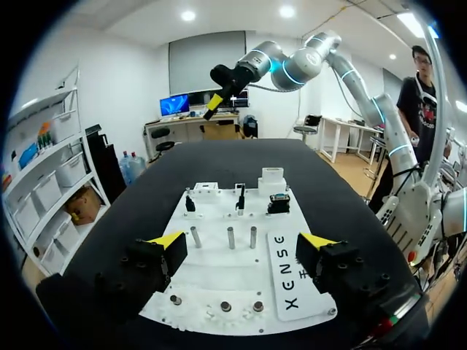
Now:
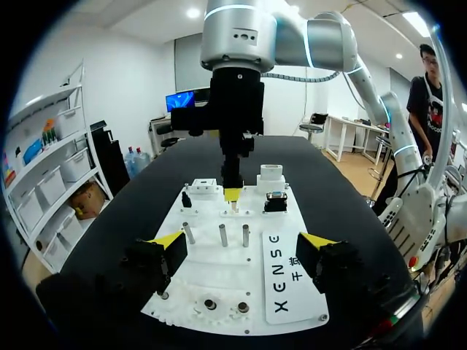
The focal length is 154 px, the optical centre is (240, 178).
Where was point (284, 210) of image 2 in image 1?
[287, 211]
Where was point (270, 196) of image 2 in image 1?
[273, 198]
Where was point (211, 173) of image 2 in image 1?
[212, 177]
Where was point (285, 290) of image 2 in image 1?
[294, 288]
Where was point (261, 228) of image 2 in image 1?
[266, 230]
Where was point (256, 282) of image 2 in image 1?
[265, 282]
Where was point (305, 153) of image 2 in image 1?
[303, 155]
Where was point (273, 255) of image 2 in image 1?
[280, 255]
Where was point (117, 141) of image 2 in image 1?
[111, 146]
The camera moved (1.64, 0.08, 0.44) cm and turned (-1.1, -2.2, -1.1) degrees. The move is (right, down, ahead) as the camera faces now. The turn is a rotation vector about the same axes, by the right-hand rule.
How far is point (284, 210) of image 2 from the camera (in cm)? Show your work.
In image 1: (287, 211)
Lens distortion: small
Without the rotation = (287, 211) rotated by (1.1, 2.2, 1.1) degrees = (293, 209)
Parallax in x = 293 - 284 = 9 px, too small to triangulate
Depth by eye ≈ 26.2 cm
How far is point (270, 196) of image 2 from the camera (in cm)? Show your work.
In image 1: (273, 198)
Lens distortion: small
Without the rotation = (273, 198) rotated by (1.1, 2.2, 1.1) degrees = (279, 196)
Parallax in x = 279 - 270 = 9 px, too small to triangulate
Depth by eye ≈ 25.0 cm
